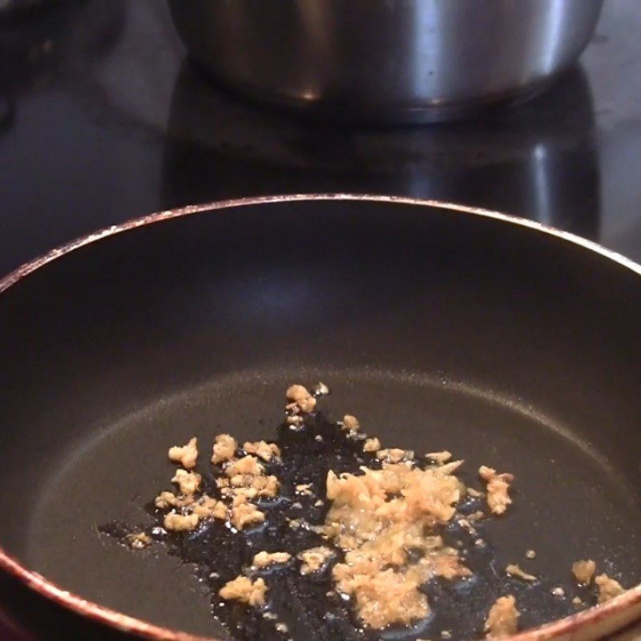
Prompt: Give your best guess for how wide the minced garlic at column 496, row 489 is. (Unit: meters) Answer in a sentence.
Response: The physical width of the minced garlic at column 496, row 489 comes out to 0.009 m.

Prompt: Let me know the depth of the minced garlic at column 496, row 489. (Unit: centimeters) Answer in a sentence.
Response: The minced garlic at column 496, row 489 lies at roughly 44.3 cm from the camera.

